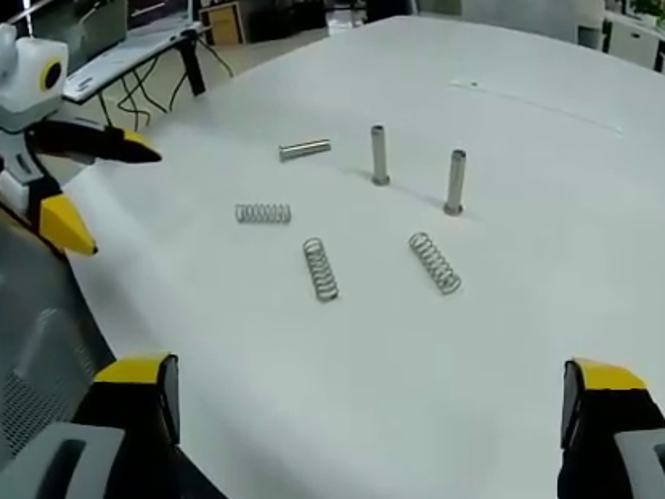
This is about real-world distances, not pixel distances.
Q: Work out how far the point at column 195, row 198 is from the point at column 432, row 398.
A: approx. 0.305m
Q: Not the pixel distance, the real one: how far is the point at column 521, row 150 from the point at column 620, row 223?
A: approx. 0.146m
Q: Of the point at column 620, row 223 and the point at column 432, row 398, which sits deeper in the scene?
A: the point at column 620, row 223
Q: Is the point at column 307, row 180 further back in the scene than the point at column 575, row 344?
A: yes
